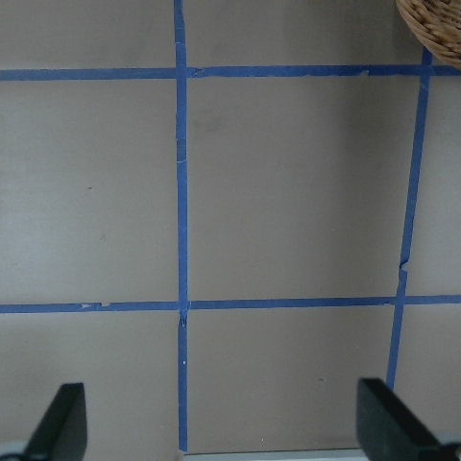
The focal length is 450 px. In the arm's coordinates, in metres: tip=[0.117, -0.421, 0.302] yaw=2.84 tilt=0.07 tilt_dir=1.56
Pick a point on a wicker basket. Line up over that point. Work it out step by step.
Wicker basket: pixel (450, 18)
Going straight down, the gripper lands at: (191, 234)
Offset right in the image ≈ 0.239 m
Offset up in the image ≈ 0.198 m
Image right, in the arm's axes = (cos(yaw), sin(yaw)) = (cos(2.84), sin(2.84)) = (-0.955, 0.297)
Image up, in the arm's axes = (-sin(yaw), cos(yaw)) = (-0.297, -0.955)
Move = offset right × image right + offset up × image up = 0.239 × (-0.955, 0.297) + 0.198 × (-0.297, -0.955) = (-0.287, -0.118) m
New position = tip + move = (0.117, -0.421) + (-0.287, -0.118) = (-0.170, -0.539) m
Distance to move = √((-0.287)² + (-0.118)²) = 0.310 m
Lined up before moving (within 0.02 m)? 0.310 ≥ 0.02, so no
